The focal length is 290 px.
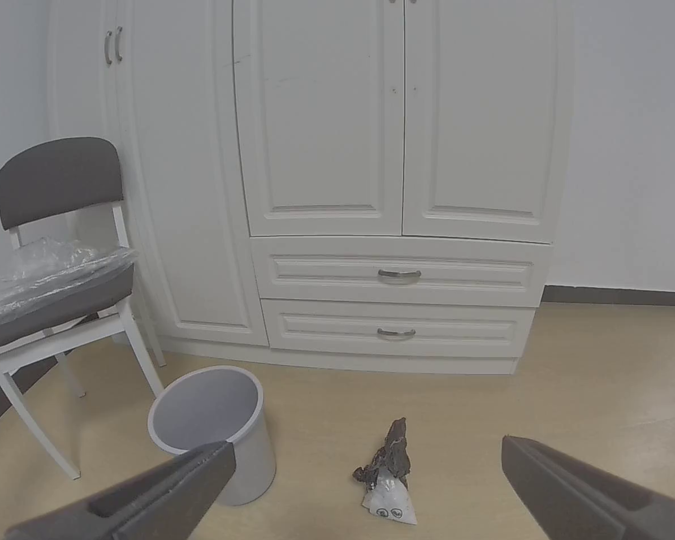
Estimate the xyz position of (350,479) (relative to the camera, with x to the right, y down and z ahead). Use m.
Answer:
(0.023, 0.464, 0.558)

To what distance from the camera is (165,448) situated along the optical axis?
0.400m

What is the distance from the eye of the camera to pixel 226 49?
607 mm

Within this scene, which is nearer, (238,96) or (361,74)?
(361,74)

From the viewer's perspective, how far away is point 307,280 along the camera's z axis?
80.0 centimetres

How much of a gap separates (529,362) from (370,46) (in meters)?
1.053

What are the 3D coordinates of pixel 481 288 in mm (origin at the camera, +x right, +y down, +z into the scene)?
(379, 43, 715)

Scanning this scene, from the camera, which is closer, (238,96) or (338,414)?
(238,96)

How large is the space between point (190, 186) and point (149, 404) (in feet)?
2.192

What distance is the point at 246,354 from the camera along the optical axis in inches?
37.88

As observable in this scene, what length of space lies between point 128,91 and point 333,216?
70.8cm

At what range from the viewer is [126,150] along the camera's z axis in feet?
2.446

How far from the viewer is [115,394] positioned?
815mm

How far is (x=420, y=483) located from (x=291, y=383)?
1.605 ft

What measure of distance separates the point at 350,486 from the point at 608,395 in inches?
33.57

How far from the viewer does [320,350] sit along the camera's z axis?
0.891m

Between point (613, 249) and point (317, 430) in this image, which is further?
point (613, 249)

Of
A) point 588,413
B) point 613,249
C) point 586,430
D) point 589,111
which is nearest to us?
point 586,430

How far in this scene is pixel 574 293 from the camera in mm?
1193

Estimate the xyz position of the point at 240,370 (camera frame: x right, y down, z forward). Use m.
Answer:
(-0.208, 0.209, 0.586)

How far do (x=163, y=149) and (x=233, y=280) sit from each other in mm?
422

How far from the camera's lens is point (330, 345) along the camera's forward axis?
2.884 ft

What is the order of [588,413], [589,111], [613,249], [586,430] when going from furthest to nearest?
[613,249] → [589,111] → [588,413] → [586,430]
